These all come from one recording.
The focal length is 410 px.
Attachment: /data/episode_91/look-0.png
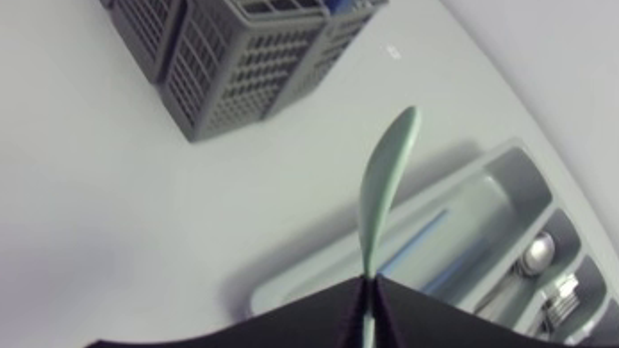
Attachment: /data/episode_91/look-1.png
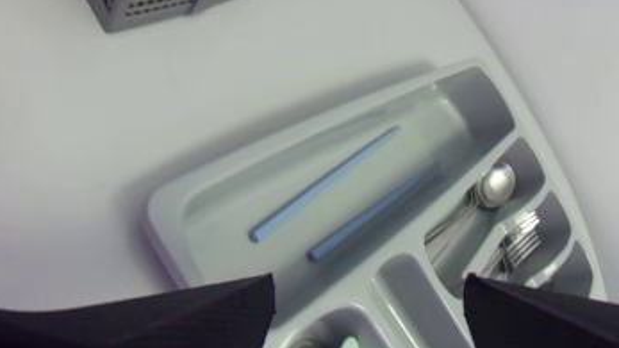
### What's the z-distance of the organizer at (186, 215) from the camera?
That's 18.8cm.

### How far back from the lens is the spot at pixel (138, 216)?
Roughly 19.8cm from the viewpoint.

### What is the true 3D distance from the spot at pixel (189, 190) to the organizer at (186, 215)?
Looks like 1.3cm.

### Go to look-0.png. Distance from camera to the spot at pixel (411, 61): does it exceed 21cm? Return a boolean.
true

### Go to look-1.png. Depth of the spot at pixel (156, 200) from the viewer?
It's 17.3cm away.

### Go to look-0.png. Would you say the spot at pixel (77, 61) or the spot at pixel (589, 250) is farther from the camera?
My answer is the spot at pixel (589, 250).

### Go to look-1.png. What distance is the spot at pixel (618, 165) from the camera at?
That's 52.0cm.

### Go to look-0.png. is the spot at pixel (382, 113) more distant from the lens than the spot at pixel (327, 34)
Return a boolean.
true

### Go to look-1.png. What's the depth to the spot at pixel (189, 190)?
18.4cm.

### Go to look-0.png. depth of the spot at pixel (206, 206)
27.2cm.

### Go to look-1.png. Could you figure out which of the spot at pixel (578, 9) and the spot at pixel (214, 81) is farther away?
The spot at pixel (578, 9), I'd say.

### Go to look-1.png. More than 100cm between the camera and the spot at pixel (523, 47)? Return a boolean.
false

